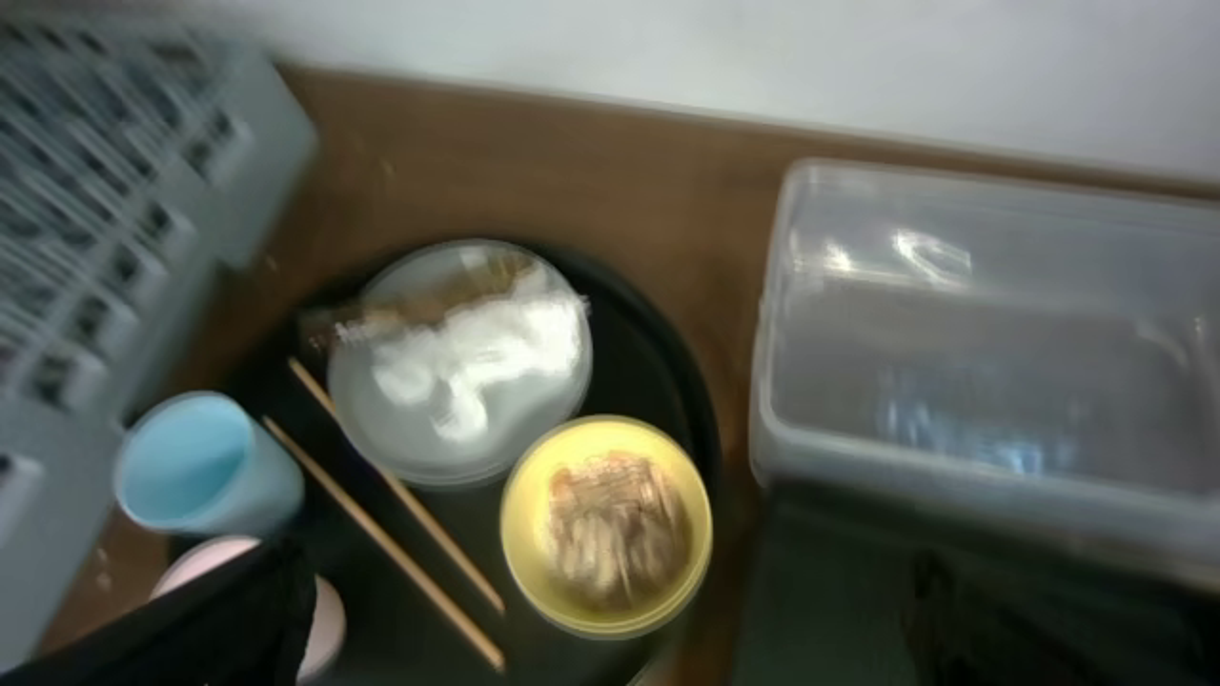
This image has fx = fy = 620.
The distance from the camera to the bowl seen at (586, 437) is thirty-nine centimetres.
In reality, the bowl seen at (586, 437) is twelve centimetres wide.
